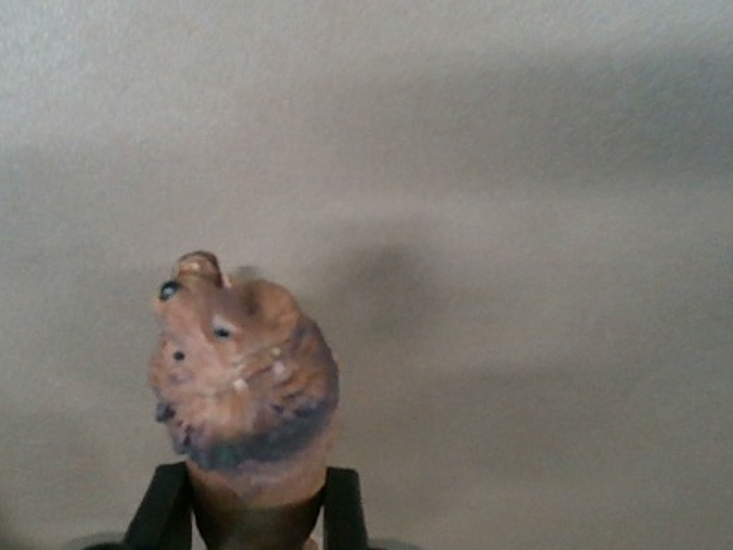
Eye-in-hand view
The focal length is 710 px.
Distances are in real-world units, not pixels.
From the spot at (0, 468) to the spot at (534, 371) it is 156 millimetres.
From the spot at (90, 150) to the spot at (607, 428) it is 157 millimetres.
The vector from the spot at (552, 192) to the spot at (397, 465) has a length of 86 millimetres.
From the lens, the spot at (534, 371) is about 195 millimetres away.
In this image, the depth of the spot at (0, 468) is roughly 200 millimetres.
